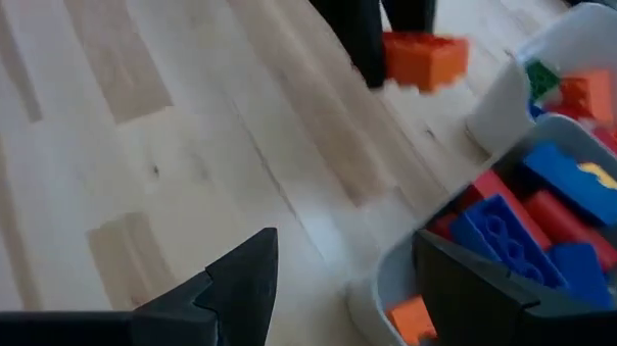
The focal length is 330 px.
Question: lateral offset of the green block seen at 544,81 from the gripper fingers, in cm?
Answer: right 20.9 cm

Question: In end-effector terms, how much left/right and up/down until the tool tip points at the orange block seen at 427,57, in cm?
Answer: right 4.7 cm, up 5.8 cm

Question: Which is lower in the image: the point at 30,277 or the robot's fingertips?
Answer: the point at 30,277

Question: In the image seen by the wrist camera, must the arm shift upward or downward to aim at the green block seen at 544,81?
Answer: up

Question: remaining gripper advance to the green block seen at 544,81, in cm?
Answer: 23.9 cm

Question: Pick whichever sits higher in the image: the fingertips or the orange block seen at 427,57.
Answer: the orange block seen at 427,57

